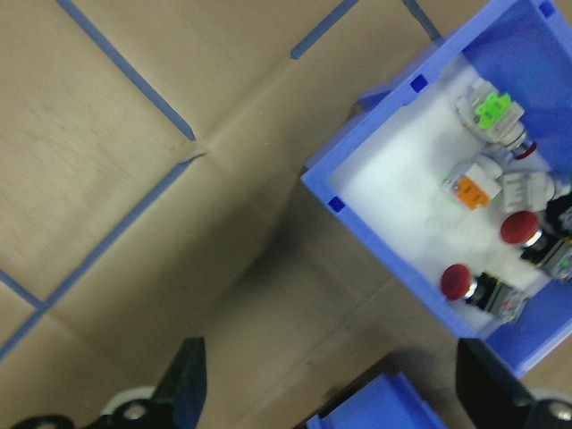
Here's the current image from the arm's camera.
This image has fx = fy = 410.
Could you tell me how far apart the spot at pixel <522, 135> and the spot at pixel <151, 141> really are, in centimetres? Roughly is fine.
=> 35 cm
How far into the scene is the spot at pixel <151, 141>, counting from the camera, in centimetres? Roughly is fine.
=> 40 cm
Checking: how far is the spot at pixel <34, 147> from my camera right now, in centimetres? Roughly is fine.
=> 39 cm
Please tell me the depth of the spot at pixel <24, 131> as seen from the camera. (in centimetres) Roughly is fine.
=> 39 cm
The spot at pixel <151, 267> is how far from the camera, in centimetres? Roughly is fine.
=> 42 cm
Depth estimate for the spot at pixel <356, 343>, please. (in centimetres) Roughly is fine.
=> 45 cm
